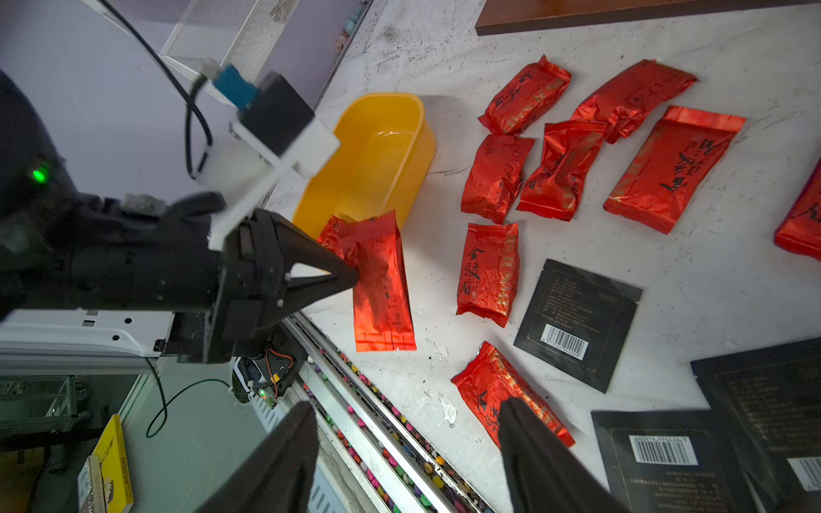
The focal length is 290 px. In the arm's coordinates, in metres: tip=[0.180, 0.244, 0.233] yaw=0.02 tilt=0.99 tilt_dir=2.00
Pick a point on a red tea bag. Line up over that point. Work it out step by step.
Red tea bag: at (526, 98)
Spot straight below the gripper: (527, 396)
Gap right in the picture: about 0.050 m
Gap up in the picture: about 0.292 m
Picture right, in the arm's axes = (cos(yaw), sin(yaw)) = (cos(0.02), sin(0.02)) = (1.000, 0.020)
Picture up, in the arm's axes = (-sin(yaw), cos(yaw)) = (-0.020, 1.000)
Move = gap right * picture right + gap up * picture up = 0.050 * (1.000, 0.020) + 0.292 * (-0.020, 1.000) = (0.044, 0.293) m
New position = tip + move = (0.180, 0.244) + (0.044, 0.293) = (0.224, 0.537) m
Distance to move = sqrt(0.044^2 + 0.293^2) = 0.296 m
Lined up before moving (within 0.02 m)? 0.296 >= 0.02, so no
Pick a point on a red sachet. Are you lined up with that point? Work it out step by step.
Red sachet: at (688, 141)
Spot straight below the gripper: (527, 396)
Gap right in the picture: about 0.165 m
Gap up in the picture: about 0.190 m
Picture right, in the arm's axes = (cos(yaw), sin(yaw)) = (cos(0.02), sin(0.02)) = (1.000, 0.020)
Picture up, in the arm's axes = (-sin(yaw), cos(yaw)) = (-0.020, 1.000)
Move = gap right * picture right + gap up * picture up = 0.165 * (1.000, 0.020) + 0.190 * (-0.020, 1.000) = (0.161, 0.193) m
New position = tip + move = (0.180, 0.244) + (0.161, 0.193) = (0.341, 0.437) m
Distance to move = sqrt(0.161^2 + 0.193^2) = 0.251 m
Lined up (within 0.02 m)? 0.251 >= 0.02, so no
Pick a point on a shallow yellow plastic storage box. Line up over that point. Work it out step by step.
Shallow yellow plastic storage box: at (369, 182)
Spot straight below the gripper: (527, 396)
Gap right in the picture: about -0.192 m
Gap up in the picture: about 0.286 m
Picture right, in the arm's axes = (cos(yaw), sin(yaw)) = (cos(0.02), sin(0.02)) = (1.000, 0.020)
Picture up, in the arm's axes = (-sin(yaw), cos(yaw)) = (-0.020, 1.000)
Move = gap right * picture right + gap up * picture up = -0.192 * (1.000, 0.020) + 0.286 * (-0.020, 1.000) = (-0.198, 0.282) m
New position = tip + move = (0.180, 0.244) + (-0.198, 0.282) = (-0.018, 0.526) m
Distance to move = sqrt((-0.198)^2 + 0.282^2) = 0.345 m
Lined up before moving (within 0.02 m)? 0.345 >= 0.02, so no
